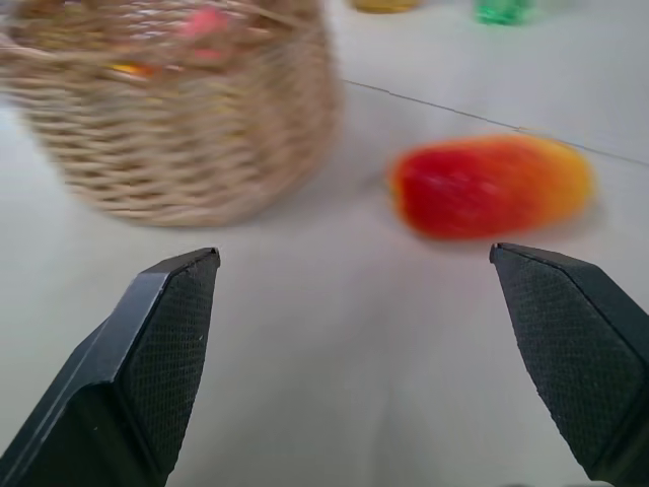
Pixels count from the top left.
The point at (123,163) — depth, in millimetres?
194 millimetres.
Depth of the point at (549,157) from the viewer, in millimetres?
195 millimetres.
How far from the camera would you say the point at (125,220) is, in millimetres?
243 millimetres.
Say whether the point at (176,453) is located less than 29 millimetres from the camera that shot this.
No.
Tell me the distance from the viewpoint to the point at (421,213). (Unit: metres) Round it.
0.19 metres.
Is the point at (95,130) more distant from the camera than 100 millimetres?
Yes.
